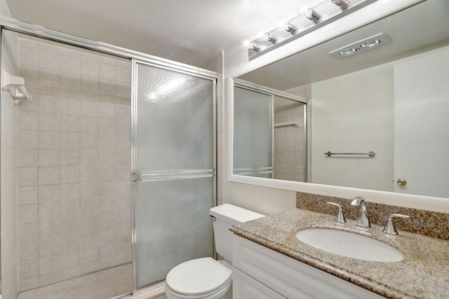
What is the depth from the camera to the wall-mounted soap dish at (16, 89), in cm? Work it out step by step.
Edges: (2, 68), (18, 104)
Physical size across the line of sight ~ 25.8 cm
Size in pixels = sqrt((18 - 2)**2 + (104 - 68)**2) = 39 px
Focal length ~ 210 px
Depth = focal length * physical size / size in pixels = 210 * 25.8 / 39 = 138.9 cm
